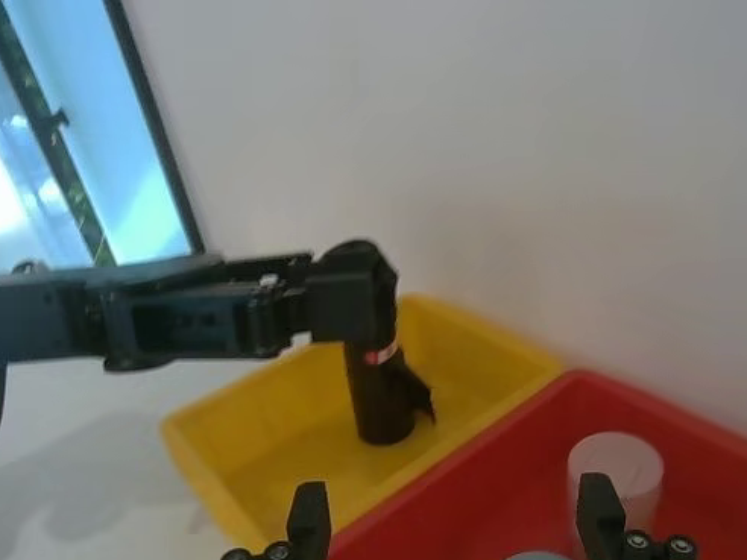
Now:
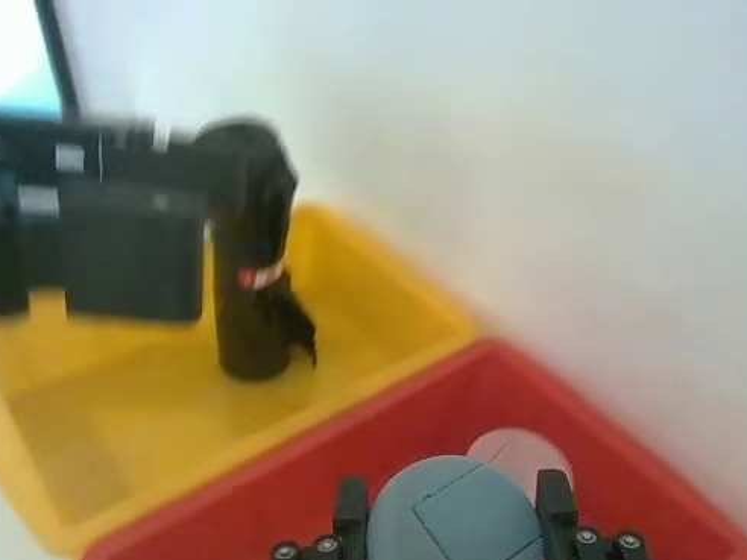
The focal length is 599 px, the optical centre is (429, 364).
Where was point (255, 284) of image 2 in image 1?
[378, 362]
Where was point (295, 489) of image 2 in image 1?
[436, 511]
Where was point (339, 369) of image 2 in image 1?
[455, 422]
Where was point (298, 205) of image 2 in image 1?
[401, 296]
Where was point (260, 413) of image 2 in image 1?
[398, 467]
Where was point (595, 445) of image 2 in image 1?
[682, 437]
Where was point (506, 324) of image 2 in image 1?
[587, 355]
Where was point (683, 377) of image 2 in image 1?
[745, 363]
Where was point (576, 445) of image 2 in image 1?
[666, 442]
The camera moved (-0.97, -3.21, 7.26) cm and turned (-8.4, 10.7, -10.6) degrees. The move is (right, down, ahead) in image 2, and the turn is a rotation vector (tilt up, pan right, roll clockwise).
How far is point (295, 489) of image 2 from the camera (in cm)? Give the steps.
Match in image 1: (436, 511)
Lens distortion: small
Corrected for the turn = (436, 511) rotated by (8.4, -10.7, 10.6) degrees = (306, 411)
Disparity in y = 411 - 489 = -78 px
Pixels from centre = 411 - 364 = 47 px
Depth = (focal length * move down - pixels from centre * move ahead) / disparity = (599 * (-3.21) - 47 * 7.26) / (-78) = (-1922.79 - 341.22) / (-78) = -2264.01 / (-78) = 29.0 cm
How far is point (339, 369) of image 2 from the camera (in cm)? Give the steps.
Match in image 1: (455, 422)
Lens distortion: small
Corrected for the turn = (455, 422) rotated by (8.4, -10.7, 10.6) degrees = (340, 328)
Disparity in y = 328 - 369 = -41 px
Pixels from centre = 328 - 364 = -36 px
Depth = (focal length * move down - pixels from centre * move ahead) / disparity = (599 * (-3.21) - (-36) * 7.26) / (-41) = (-1922.79 - (-261.36)) / (-41) = -1661.43 / (-41) = 40.5 cm
